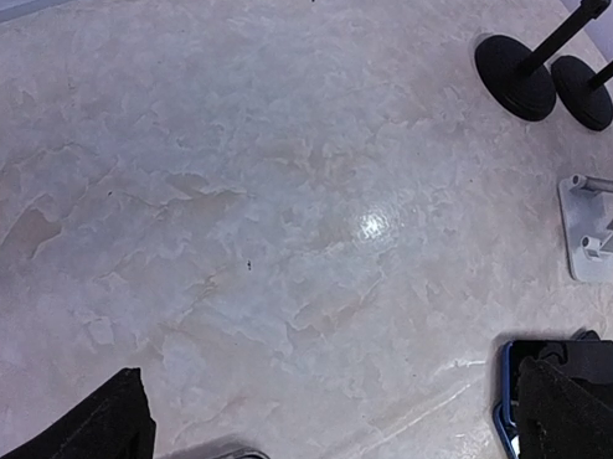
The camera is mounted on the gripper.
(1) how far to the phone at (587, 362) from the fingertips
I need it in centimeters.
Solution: Distance is 33.4 centimeters.
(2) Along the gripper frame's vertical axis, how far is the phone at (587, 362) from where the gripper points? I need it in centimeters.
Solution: You'd move 19.6 centimeters down.
